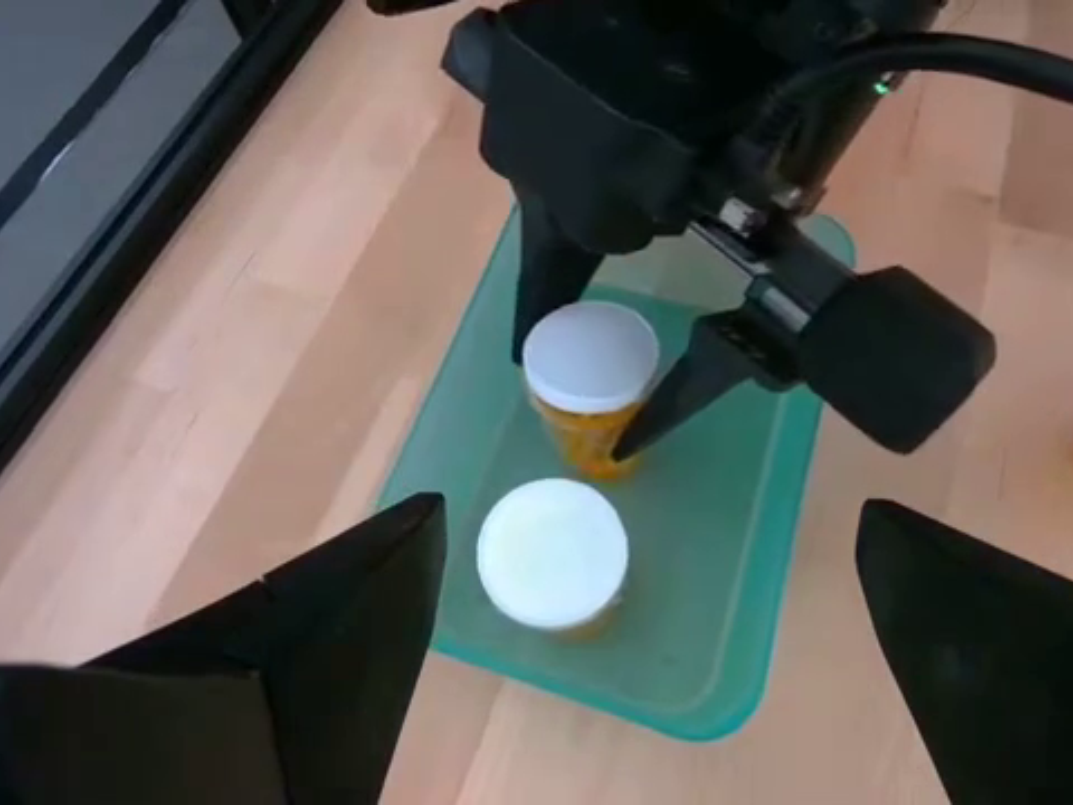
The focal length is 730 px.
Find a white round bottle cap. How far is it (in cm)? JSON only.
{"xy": [553, 535], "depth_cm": 21.8}
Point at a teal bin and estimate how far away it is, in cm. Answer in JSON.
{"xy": [673, 669], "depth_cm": 26.4}
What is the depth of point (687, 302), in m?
0.327
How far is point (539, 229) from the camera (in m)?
0.228
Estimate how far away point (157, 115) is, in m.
1.586
